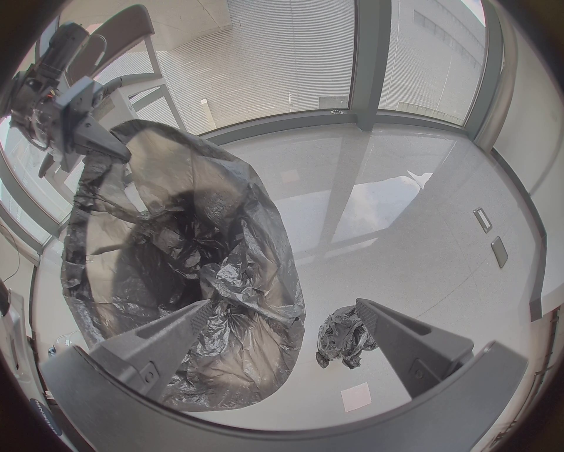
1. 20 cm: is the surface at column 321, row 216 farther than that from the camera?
Yes
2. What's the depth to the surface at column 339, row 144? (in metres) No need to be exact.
The surface at column 339, row 144 sits about 0.61 m away.
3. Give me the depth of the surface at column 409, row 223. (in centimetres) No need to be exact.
Maybe 38 cm.
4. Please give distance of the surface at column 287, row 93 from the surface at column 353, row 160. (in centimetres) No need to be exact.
They're about 48 cm apart.
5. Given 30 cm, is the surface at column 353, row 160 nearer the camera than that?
No
